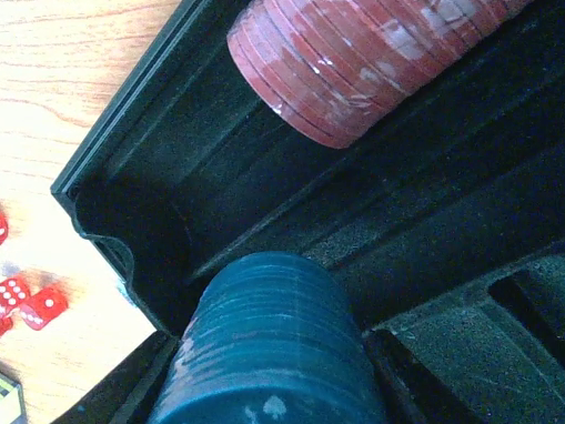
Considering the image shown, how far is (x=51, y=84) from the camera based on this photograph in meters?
0.169

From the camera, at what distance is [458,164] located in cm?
11.4

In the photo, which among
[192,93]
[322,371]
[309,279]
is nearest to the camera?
[322,371]

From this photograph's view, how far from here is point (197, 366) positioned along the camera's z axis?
68 millimetres

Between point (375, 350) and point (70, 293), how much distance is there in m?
0.188

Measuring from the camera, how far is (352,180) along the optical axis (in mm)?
127

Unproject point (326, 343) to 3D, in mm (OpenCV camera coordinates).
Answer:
(8, 22, 75)

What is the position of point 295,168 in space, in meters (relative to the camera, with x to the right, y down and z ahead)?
(0.004, -0.013, 0.133)

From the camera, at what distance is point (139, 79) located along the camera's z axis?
0.372 feet

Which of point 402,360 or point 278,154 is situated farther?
point 278,154

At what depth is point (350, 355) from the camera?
7.5 cm

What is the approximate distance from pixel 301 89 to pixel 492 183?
2.27 inches

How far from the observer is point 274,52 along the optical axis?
0.086 metres

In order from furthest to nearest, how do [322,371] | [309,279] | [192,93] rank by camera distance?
1. [192,93]
2. [309,279]
3. [322,371]

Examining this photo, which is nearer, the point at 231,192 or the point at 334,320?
the point at 334,320

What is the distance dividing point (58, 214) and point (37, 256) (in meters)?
0.037

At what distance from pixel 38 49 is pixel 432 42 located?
153mm

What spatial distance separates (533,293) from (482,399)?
0.041 metres

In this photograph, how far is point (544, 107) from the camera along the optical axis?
10.2cm

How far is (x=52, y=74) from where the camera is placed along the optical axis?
16.7 cm

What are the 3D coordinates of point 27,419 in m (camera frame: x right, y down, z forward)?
(-0.177, 0.144, 0.297)

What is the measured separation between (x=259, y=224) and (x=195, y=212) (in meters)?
0.026
